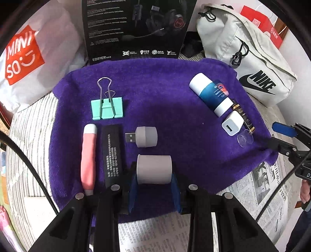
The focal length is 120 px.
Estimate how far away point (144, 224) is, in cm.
10.6
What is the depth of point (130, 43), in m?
0.18
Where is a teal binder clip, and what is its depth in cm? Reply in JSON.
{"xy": [107, 110], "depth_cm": 14.2}
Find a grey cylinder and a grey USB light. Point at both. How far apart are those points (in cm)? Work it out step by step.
Grey cylinder: pixel (154, 169), depth ≈ 9.9 cm
Grey USB light: pixel (144, 136), depth ≈ 12.2 cm
Difference across the image ≈ 2.9 cm
Depth difference = 12.2 - 9.9 = 2.3 cm
Total distance = √(difference across the image² + depth difference²) = √(2.9² + 2.3²) = 3.7 cm
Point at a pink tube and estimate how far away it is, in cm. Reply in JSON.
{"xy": [89, 155], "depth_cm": 11.5}
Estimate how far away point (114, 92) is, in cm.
16.9
